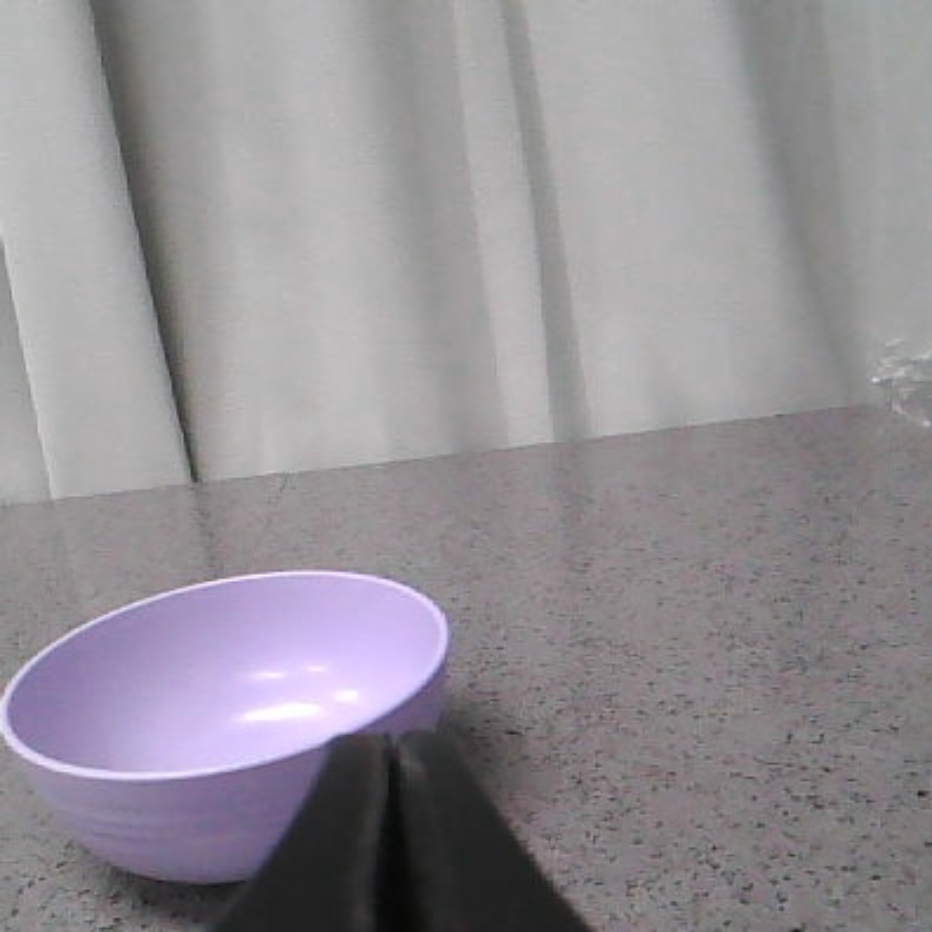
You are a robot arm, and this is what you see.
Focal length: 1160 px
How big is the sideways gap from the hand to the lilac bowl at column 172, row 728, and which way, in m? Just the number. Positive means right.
-0.071
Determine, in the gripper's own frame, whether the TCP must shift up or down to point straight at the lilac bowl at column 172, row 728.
down
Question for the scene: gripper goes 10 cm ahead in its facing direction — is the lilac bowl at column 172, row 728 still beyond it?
Yes.
